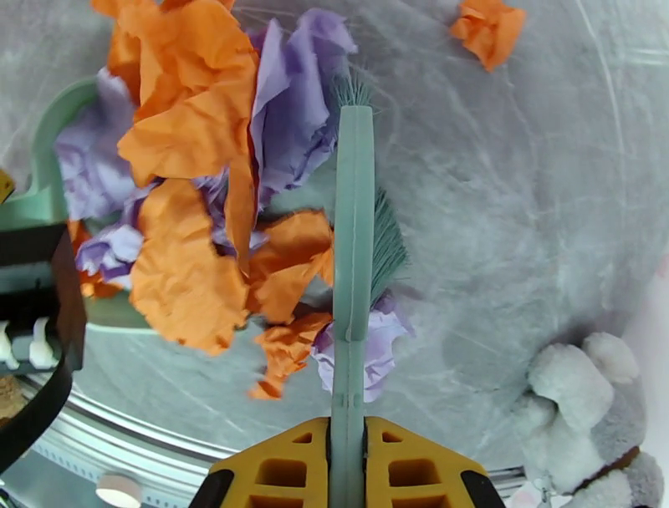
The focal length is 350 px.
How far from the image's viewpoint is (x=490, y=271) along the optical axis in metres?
0.23

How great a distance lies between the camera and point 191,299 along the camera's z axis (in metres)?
0.17

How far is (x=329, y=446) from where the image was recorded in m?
0.07

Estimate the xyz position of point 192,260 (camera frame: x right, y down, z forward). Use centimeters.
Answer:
(-7.4, 0.3, 16.2)

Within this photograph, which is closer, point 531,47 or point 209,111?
point 209,111

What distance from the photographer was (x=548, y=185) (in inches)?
8.29

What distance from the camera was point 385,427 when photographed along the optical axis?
82 millimetres

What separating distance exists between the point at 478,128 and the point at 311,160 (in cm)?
10.2

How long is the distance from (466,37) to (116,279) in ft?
0.77

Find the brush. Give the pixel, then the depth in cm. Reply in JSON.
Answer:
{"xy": [354, 210], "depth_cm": 8.4}

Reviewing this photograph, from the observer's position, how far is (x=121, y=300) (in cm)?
17.5

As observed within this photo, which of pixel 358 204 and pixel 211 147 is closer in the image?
pixel 358 204

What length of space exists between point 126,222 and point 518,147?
9.08 inches

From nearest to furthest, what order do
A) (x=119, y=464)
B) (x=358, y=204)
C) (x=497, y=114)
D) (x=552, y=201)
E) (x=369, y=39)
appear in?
(x=358, y=204), (x=369, y=39), (x=497, y=114), (x=552, y=201), (x=119, y=464)

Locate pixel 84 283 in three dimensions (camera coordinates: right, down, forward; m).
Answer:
(-0.146, 0.016, 0.156)

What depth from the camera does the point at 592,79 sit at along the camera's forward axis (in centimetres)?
18.6

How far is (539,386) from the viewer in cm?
25.6

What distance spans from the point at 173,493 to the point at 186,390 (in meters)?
0.18
